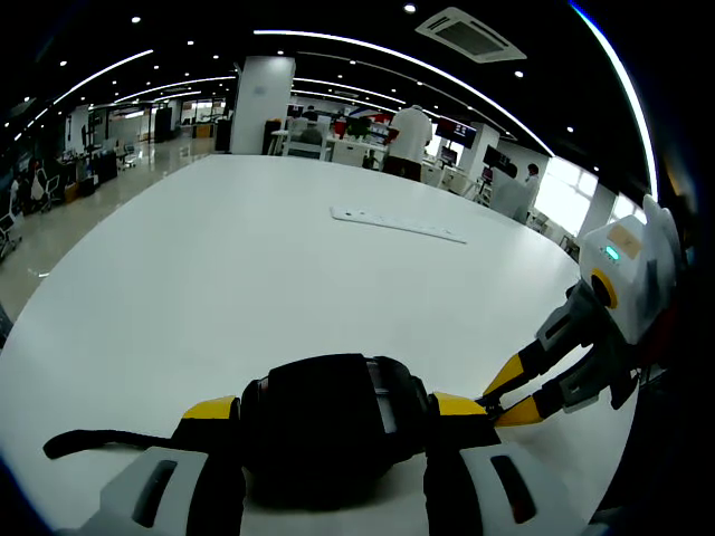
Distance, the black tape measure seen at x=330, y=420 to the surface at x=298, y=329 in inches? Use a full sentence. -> The distance separating the black tape measure seen at x=330, y=420 and the surface at x=298, y=329 is roughly 5 inches.
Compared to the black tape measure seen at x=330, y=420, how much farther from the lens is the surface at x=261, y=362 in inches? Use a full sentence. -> From the viewpoint, the surface at x=261, y=362 is farther than the black tape measure seen at x=330, y=420 by approximately 4 inches.
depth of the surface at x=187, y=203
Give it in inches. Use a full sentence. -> From the viewpoint of this photo, the surface at x=187, y=203 is 13 inches away.
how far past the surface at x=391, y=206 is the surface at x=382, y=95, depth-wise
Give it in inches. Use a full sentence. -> Behind the surface at x=391, y=206, at a greater camera distance, sits the surface at x=382, y=95, by 163 inches.
